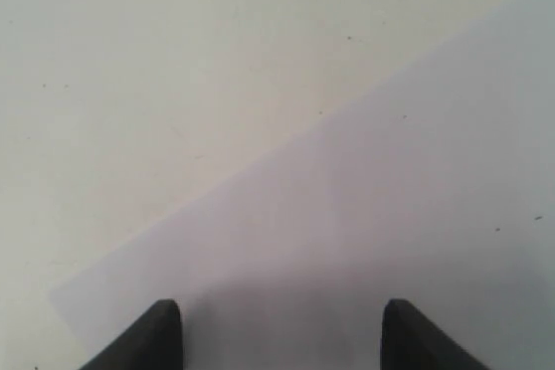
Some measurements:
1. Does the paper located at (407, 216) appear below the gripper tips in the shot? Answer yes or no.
no
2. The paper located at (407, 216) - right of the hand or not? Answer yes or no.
yes
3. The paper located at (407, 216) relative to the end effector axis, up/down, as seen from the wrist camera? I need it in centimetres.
up: 2.0
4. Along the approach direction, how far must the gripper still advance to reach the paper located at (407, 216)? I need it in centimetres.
2.8
